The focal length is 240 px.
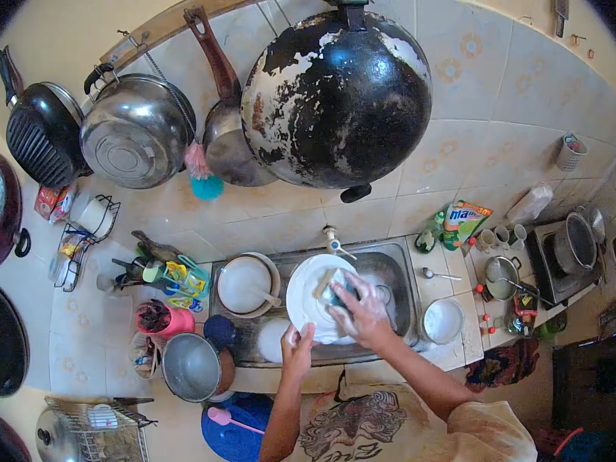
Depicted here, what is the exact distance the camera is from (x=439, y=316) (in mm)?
601

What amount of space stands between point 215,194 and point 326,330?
0.37 meters

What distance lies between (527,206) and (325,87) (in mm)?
959

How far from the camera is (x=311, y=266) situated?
503 mm

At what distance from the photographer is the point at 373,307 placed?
452mm

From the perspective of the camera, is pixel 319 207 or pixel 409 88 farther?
pixel 319 207

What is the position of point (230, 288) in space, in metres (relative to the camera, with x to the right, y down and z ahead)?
(-0.258, 0.193, 0.747)

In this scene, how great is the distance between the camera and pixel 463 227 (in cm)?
67.2

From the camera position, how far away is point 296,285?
0.48 metres

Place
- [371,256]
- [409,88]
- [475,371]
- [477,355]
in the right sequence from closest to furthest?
1. [409,88]
2. [477,355]
3. [371,256]
4. [475,371]

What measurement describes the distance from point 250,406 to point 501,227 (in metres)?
1.41

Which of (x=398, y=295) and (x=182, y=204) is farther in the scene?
(x=398, y=295)

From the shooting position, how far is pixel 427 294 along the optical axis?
70.0 cm

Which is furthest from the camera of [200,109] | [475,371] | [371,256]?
[475,371]

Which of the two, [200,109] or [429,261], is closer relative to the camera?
[200,109]

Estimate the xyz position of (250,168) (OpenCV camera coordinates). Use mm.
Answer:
(-92, -101, 364)

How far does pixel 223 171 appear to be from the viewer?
377 millimetres

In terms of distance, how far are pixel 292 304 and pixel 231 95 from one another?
400 millimetres

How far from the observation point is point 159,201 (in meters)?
0.55

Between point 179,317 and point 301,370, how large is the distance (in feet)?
1.79

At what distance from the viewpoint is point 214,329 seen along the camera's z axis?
0.66m

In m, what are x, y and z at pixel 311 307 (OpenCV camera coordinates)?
(0.006, 0.157, 0.468)

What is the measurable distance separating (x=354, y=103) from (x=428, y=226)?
2.010ft
